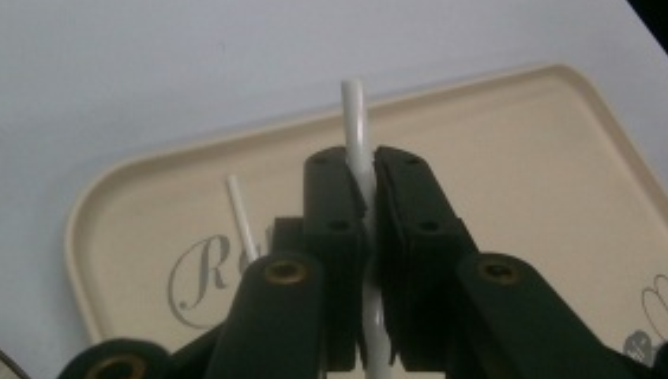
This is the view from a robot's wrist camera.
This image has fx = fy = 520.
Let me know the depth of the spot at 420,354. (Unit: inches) 3.2 in
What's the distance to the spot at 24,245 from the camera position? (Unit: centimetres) 17.1 cm
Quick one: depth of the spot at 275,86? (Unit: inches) 10.0 in
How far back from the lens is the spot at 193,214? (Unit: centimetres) 20.3 cm
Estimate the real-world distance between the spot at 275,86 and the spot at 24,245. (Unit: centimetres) 13.3 cm
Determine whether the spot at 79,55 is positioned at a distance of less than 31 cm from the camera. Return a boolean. true
